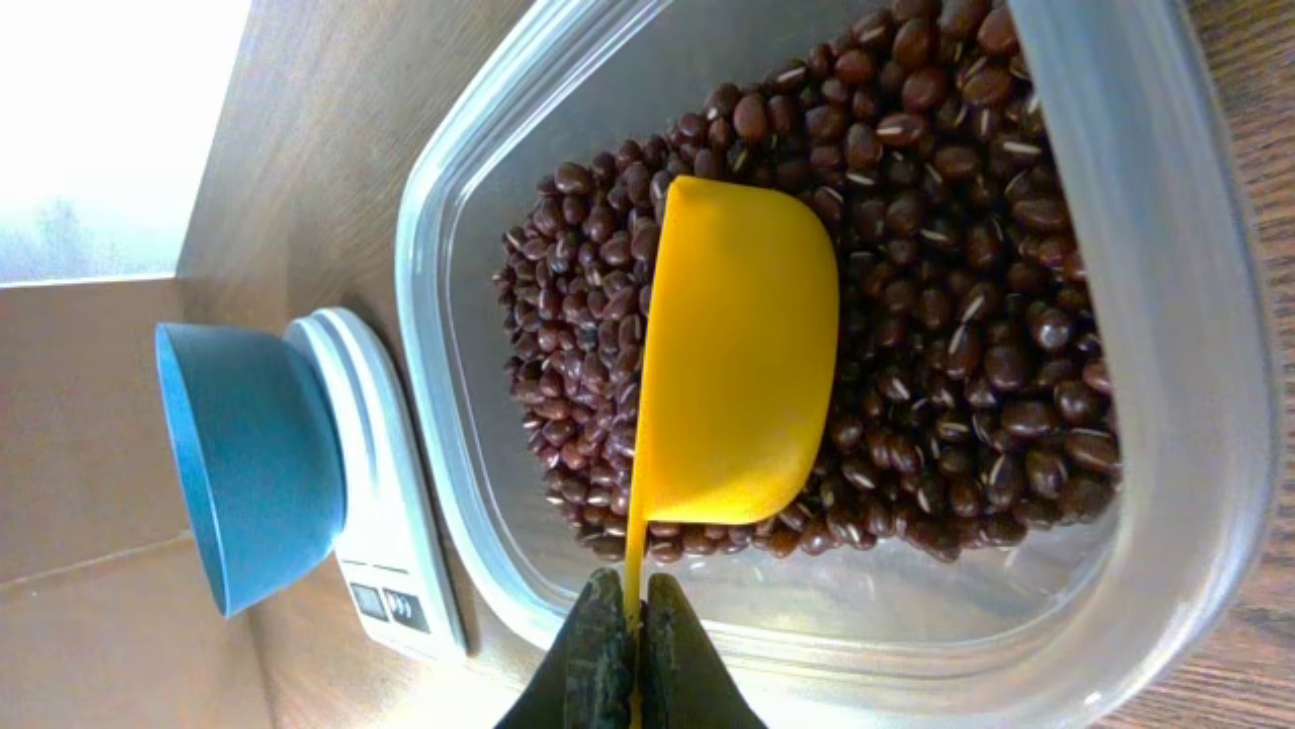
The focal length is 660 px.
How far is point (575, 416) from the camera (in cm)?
16.3
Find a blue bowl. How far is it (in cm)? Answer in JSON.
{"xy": [249, 416], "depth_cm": 32.4}
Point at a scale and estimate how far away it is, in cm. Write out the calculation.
Pixel: (389, 543)
Edges: (327, 308), (416, 659)
Size in the image = √((416 − 327)² + (659 − 308)²) = 362 px
Actual size ≈ 21.9 cm
Distance = focal length × actual size ÷ size in the image = 660 × 21.9 ÷ 362 = 39.9 cm
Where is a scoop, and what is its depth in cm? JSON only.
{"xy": [739, 351], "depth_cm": 10.4}
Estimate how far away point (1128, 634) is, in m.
0.060
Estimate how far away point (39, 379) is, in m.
0.932
